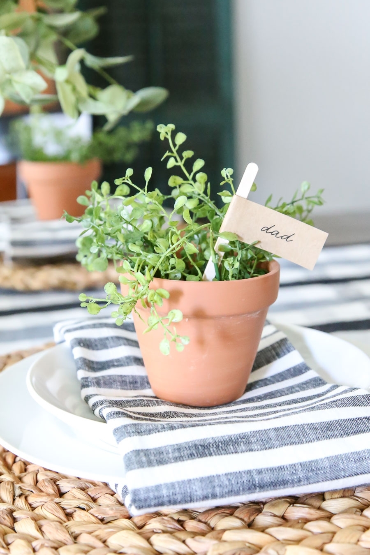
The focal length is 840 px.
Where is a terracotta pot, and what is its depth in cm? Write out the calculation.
Pixel: (210, 337)
Edge pixels: (160, 397), (273, 261)
Span in pixels = √((273 − 160)² + (397 − 261)²) = 177 px
Physical span ≈ 11.7 cm
Depth = focal length × physical span / span in pixels = 840 × 11.7 / 177 = 55.5 cm
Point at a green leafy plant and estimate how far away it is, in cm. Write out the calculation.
Pixel: (167, 237)
Edge pixels: (85, 266), (307, 183)
Span in pixels = √((307 − 85)² + (266 − 183)²) = 237 px
Physical span ≈ 15.9 cm
Depth = focal length × physical span / span in pixels = 840 × 15.9 / 237 = 56.4 cm
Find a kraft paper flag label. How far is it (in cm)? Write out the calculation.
Pixel: (274, 232)
Edge pixels: (227, 211), (319, 252)
Span in pixels = √((319 − 227)² + (252 − 211)²) = 101 px
Physical span ≈ 6.5 cm
Depth = focal length × physical span / span in pixels = 840 × 6.5 / 101 = 54.1 cm
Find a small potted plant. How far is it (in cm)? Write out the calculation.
Pixel: (176, 273)
Edge pixels: (158, 126), (225, 402)
Span in pixels = √((225 − 158)² + (402 − 126)²) = 284 px
Physical span ≈ 18.8 cm
Depth = focal length × physical span / span in pixels = 840 × 18.8 / 284 = 55.6 cm
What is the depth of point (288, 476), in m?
0.47
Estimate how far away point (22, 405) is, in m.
0.58
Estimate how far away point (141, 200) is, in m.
0.57
